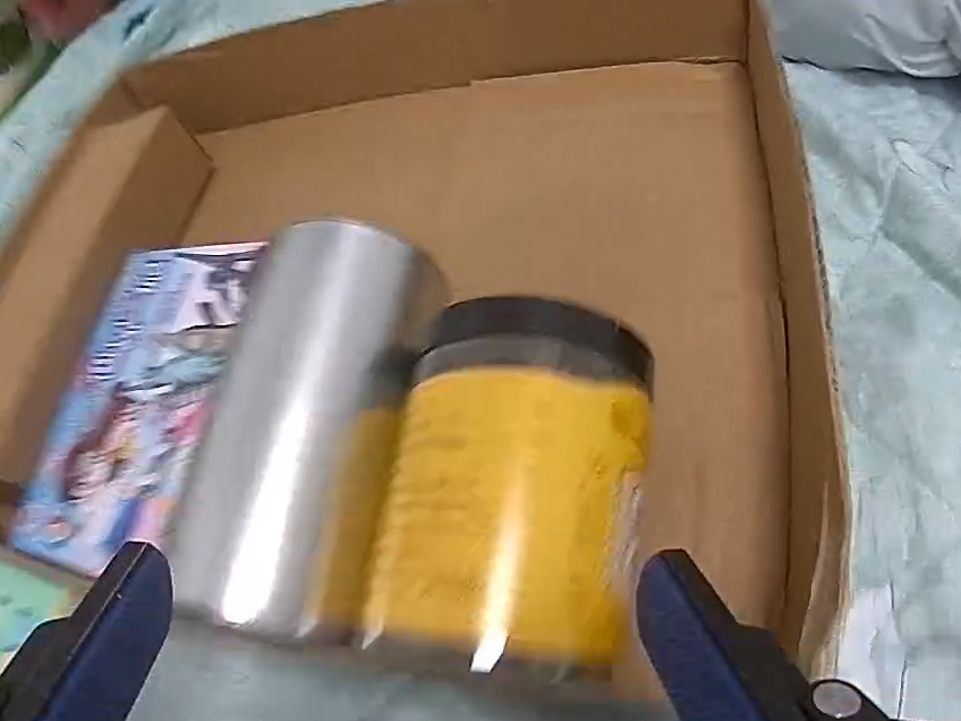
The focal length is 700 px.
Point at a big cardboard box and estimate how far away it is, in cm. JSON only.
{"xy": [586, 135], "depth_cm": 36.5}
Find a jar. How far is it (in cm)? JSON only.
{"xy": [510, 514], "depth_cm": 18.1}
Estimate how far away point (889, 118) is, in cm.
30.3
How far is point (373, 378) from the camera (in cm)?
23.9
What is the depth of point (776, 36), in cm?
34.5
